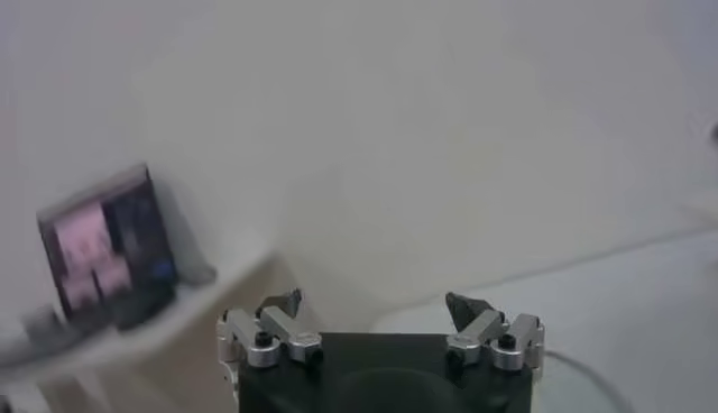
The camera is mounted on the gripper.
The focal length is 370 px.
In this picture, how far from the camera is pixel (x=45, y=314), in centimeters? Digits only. 91.5
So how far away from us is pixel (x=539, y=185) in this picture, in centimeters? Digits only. 59.9
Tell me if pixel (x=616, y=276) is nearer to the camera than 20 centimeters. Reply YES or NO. NO
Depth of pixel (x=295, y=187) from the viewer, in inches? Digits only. 27.7
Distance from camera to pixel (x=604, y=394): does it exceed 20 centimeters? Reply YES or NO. YES
